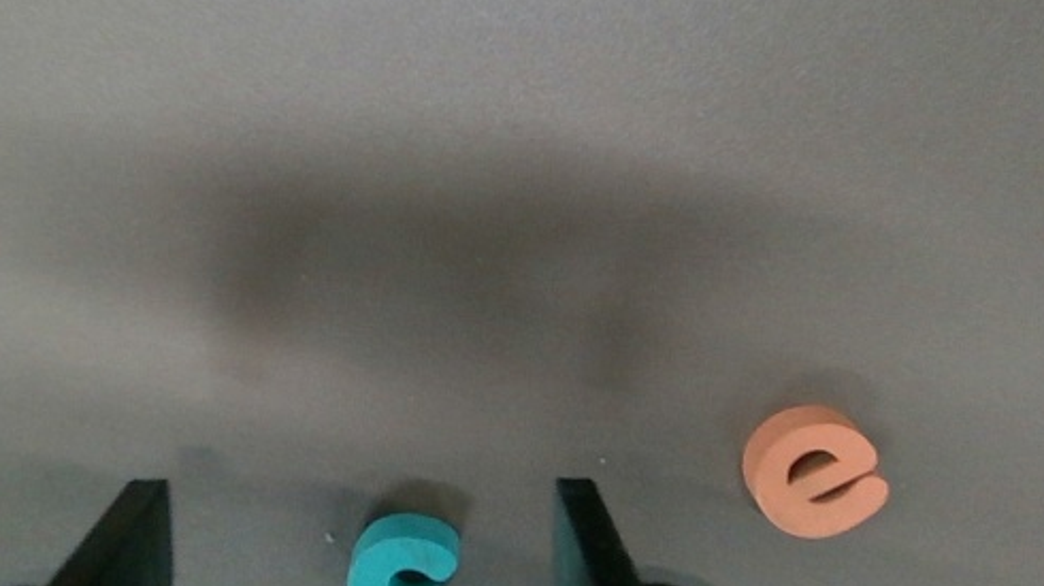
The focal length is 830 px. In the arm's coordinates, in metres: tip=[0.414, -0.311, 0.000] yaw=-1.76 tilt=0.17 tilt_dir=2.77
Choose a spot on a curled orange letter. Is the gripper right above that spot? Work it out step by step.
Curled orange letter: at (812, 476)
Where the gripper would land: (365, 485)
Error right in the image ~ 0.089 m
Error up in the image ~ 0.006 m
Image right, in the arm's axes = (cos(yaw), sin(yaw)) = (cos(-1.76), sin(-1.76)) = (-0.188, -0.982)
Image up, in the arm's axes = (-sin(yaw), cos(yaw)) = (0.982, -0.188)
Move = error right * image right + error up * image up = 0.089 * (-0.188, -0.982) + 0.006 * (0.982, -0.188) = (-0.011, -0.089) m
Goal = tip + move = (0.414, -0.311) + (-0.011, -0.089) = (0.403, -0.400) m
Length of the move = sqrt((-0.011)**2 + (-0.089)**2) = 0.090 m
Lined up (within 0.02 m)? 0.090 >= 0.02, so no
